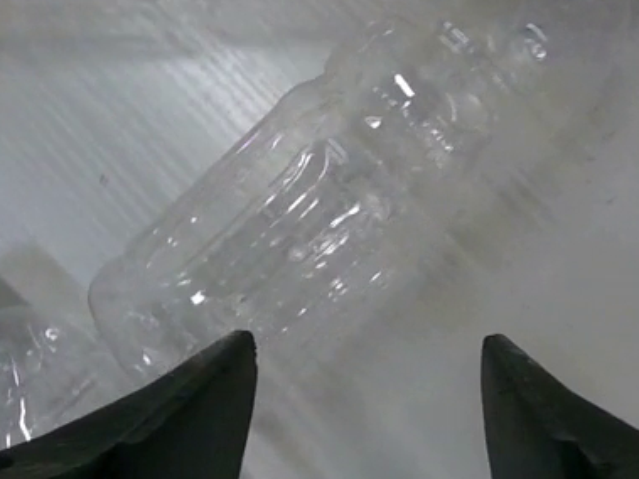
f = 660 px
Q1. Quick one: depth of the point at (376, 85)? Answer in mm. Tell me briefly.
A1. Estimated at 231 mm.

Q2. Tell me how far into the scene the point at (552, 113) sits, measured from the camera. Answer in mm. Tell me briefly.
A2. 224 mm or so.

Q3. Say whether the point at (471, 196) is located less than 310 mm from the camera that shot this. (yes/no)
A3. Yes.

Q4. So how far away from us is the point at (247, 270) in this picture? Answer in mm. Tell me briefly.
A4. Maybe 233 mm.

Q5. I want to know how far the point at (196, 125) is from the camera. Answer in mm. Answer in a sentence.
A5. The camera is 237 mm from the point at (196, 125).

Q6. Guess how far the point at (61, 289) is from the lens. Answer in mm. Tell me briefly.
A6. About 240 mm from the camera.

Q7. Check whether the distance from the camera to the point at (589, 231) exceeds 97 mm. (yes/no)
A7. Yes.

